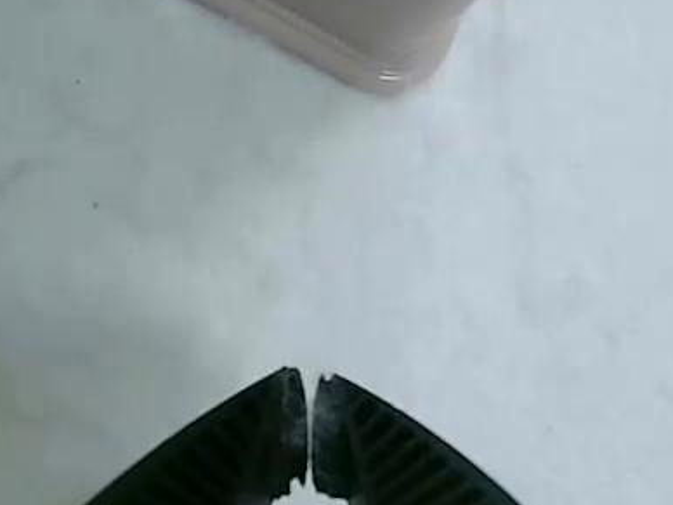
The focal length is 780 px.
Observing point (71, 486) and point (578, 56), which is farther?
point (578, 56)

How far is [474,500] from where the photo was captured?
99mm

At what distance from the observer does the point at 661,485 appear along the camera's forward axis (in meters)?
0.179

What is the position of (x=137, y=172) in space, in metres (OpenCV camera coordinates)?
(-0.041, -0.016, 0.164)

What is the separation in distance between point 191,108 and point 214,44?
16 mm

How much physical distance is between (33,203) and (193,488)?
0.079 meters

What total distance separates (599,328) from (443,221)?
0.046m

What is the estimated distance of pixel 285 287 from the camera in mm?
166

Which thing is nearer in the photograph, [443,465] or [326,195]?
[443,465]

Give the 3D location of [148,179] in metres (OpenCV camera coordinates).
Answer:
(-0.039, -0.015, 0.164)

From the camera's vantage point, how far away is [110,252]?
0.517 ft

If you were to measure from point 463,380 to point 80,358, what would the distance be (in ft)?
0.265

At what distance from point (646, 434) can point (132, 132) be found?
0.135m

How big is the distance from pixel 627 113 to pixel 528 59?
30 mm

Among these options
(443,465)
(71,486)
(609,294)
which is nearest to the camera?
(443,465)

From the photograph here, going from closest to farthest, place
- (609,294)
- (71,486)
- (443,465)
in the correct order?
(443,465)
(71,486)
(609,294)

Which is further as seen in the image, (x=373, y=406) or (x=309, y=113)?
(x=309, y=113)

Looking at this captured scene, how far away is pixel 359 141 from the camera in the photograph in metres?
0.180

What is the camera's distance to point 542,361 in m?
0.179

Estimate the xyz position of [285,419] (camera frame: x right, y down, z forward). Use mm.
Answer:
(-8, 26, 119)

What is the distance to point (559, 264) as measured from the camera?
18.7 cm

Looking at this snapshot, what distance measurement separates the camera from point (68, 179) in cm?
15.9

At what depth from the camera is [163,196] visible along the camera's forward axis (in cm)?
16.4
